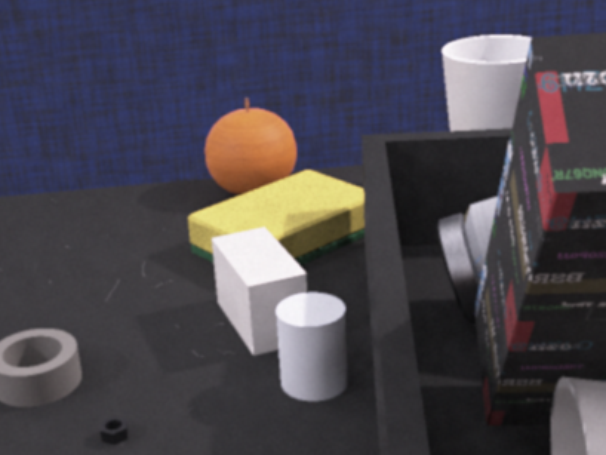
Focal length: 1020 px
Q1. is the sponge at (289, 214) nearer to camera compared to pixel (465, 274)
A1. no

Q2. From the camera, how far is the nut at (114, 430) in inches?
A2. Its depth is about 19.1 inches.

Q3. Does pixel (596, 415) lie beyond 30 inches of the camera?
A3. no

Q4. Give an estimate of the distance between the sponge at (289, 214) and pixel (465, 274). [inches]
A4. That's roughly 6.3 inches.

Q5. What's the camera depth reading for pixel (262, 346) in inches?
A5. It's 21.8 inches away.

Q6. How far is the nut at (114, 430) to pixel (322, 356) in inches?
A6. approx 4.2 inches

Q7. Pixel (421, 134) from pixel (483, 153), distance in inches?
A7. It's about 1.6 inches.

